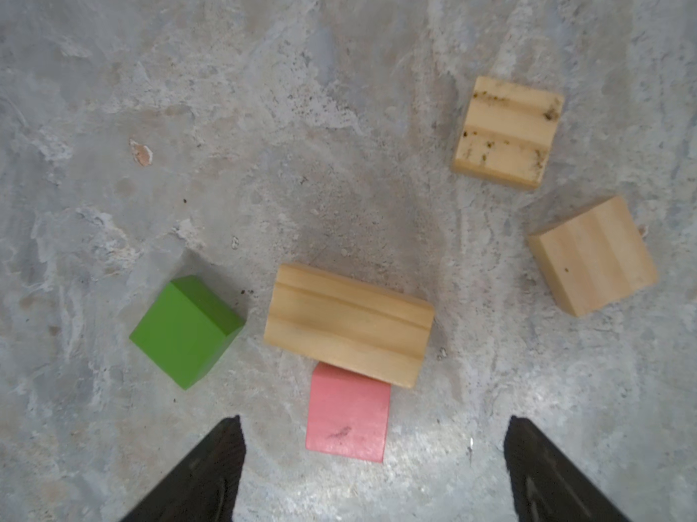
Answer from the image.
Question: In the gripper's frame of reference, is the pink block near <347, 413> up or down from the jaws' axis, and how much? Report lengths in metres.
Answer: down 0.023

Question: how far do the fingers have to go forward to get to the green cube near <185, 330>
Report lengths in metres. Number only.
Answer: 0.043

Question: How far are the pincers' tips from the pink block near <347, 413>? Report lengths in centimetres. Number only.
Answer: 3.5

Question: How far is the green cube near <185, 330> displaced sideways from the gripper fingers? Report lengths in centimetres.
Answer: left 7.1

